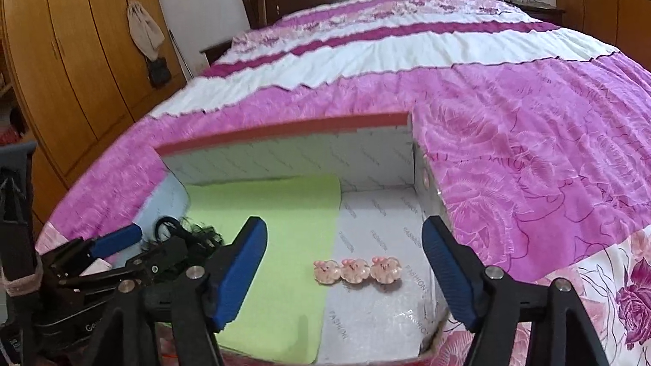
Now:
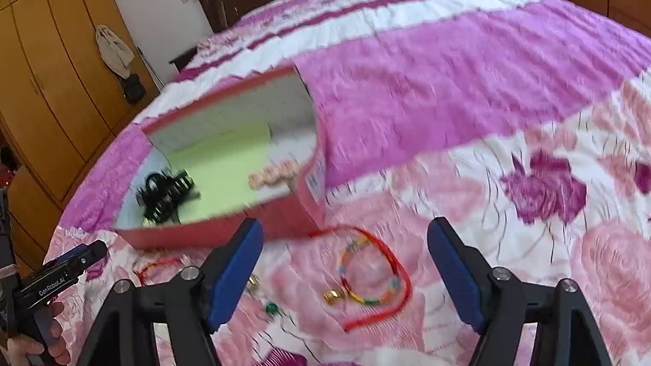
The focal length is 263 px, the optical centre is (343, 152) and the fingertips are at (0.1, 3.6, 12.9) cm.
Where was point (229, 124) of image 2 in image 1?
[282, 168]
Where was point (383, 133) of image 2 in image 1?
[507, 229]
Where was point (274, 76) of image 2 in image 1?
[371, 124]
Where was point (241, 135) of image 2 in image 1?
[297, 187]
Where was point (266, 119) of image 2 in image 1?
[338, 173]
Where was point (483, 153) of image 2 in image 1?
[603, 265]
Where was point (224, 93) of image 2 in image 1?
[285, 129]
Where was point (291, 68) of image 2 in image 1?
[403, 118]
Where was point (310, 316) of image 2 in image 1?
out of view
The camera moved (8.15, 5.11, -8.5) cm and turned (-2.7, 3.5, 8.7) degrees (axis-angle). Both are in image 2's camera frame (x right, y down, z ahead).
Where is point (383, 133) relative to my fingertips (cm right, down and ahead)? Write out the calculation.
Same point in image 1: (507, 229)
Lens distortion: too large to triangulate
Estimated depth ≈ 26.2 cm
Right of the camera = (x − centre x) × depth / focal length = (383 − 343) × 26.2 / 263 = 4.0 cm
Down from the camera = (y − centre y) × depth / focal length = (133 − 152) × 26.2 / 263 = -1.9 cm
Offset = (right, down, depth) − fingertips = (4.0, -1.9, 26.2) − (0.1, 3.6, 12.9) = (3.9, -5.5, 13.3) cm
Between the fingers? no
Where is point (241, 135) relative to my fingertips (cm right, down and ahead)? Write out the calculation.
Same point in image 1: (297, 187)
Lens distortion: small
With the camera's turn undone = (297, 187) rotated by (2.7, -3.5, -8.7) degrees = (286, 183)
Disparity in y = 183 − 135 = 48 px
Pixels from centre = 183 − 152 = 31 px
Depth = (focal length × move down − pixels from centre × move ahead) / disparity = (263 × 5.11 − 31 × (-8.5)) / 48 = (1343.93 − (-263.5)) / 48 = 1607.43 / 48 = 33.5 cm
Right of the camera ≈ -13.8 cm
Down from the camera ≈ -2.3 cm
Offset = (right, down, depth) − fingertips = (-13.8, -2.3, 33.5) − (0.1, 3.6, 12.9) = (-13.9, -5.9, 20.6) cm
Between the fingers? no
